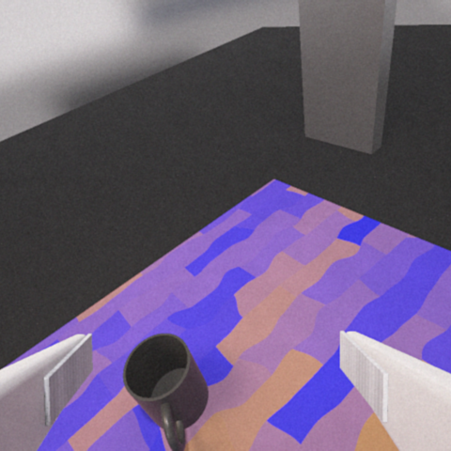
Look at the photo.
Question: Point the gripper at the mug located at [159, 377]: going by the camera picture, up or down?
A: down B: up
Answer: A

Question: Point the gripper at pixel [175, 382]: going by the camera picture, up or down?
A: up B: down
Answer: B

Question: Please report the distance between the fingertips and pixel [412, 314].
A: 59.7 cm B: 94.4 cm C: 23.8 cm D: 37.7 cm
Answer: D

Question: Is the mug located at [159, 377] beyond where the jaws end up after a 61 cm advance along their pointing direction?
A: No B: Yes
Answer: A

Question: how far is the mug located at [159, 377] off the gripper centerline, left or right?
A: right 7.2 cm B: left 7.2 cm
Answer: B

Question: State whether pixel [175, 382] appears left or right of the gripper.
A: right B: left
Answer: B

